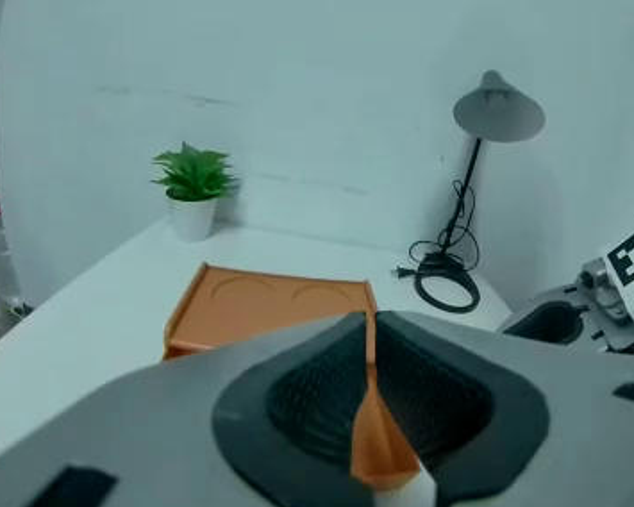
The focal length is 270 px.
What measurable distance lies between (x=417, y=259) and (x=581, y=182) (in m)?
0.56

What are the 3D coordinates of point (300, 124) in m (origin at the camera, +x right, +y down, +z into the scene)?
(-0.043, -0.287, 0.561)

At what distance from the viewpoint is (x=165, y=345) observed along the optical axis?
28.3cm

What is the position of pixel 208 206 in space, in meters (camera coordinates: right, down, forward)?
(-0.230, -0.091, 0.556)

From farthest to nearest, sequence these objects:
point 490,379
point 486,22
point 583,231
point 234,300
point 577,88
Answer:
point 583,231 > point 577,88 > point 486,22 > point 234,300 > point 490,379

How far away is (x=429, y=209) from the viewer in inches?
24.88

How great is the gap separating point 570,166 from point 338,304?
2.457ft

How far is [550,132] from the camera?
49.5 cm

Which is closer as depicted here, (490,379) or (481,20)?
(490,379)

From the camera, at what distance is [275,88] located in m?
0.53

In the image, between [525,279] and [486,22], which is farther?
[525,279]

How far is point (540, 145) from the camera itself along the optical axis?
0.52 metres

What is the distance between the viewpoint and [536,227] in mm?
626

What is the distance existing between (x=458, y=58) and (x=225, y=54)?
54.1 centimetres

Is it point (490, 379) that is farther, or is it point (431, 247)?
point (431, 247)

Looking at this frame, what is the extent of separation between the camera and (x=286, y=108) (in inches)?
21.51

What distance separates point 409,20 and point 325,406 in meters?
0.67

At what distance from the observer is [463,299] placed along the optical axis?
535mm

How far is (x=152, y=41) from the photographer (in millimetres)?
494

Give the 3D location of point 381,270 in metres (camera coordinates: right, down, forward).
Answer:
(0.142, 0.041, 0.604)

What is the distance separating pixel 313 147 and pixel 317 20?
0.950ft

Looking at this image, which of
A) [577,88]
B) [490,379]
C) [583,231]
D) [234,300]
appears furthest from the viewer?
[583,231]

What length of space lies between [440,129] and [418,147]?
0.222 feet
